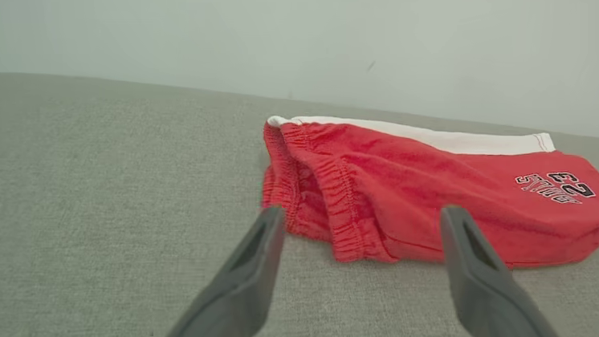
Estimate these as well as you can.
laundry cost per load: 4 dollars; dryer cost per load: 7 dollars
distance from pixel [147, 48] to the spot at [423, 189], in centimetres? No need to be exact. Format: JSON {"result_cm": 47}
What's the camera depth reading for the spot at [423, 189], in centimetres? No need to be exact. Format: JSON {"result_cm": 24}
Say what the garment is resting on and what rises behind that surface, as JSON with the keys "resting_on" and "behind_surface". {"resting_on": "grey fabric-like surface", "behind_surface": "pale plain wall"}
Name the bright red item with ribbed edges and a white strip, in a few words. A folded red garment
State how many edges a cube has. A cube has 12 edges.
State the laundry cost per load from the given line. The laundry cost per load is 4 dollars.
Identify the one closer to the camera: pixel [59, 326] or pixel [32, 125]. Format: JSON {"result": "pixel [59, 326]"}
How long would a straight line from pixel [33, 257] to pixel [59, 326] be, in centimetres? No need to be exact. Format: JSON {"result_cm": 5}
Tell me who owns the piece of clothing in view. I can't tell from the photo who owns it.
